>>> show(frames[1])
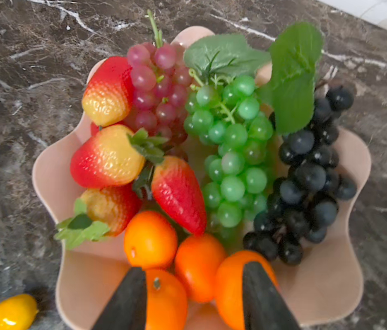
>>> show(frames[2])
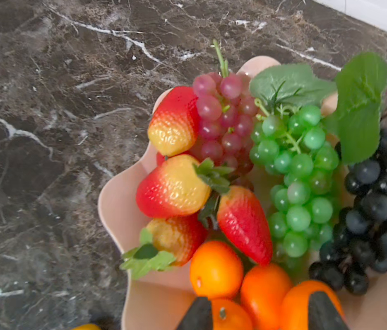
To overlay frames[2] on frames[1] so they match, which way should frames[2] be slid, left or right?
left
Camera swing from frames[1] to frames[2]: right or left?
left
